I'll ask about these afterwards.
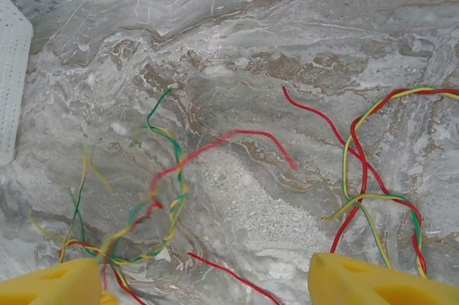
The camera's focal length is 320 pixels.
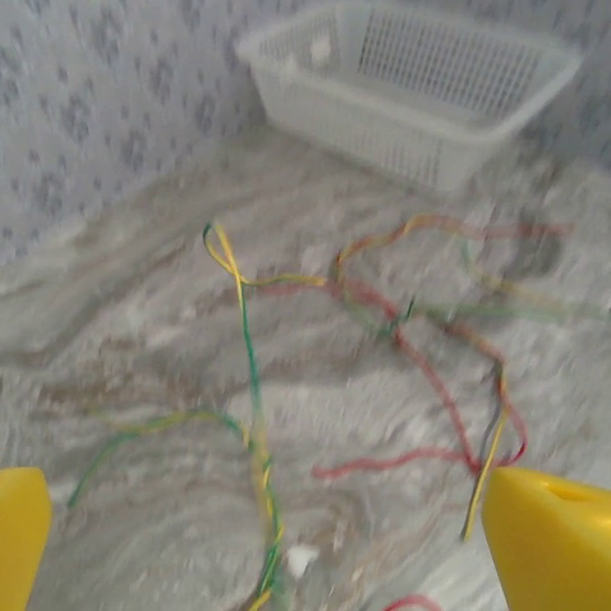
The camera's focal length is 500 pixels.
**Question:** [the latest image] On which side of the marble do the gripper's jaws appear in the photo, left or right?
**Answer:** Right.

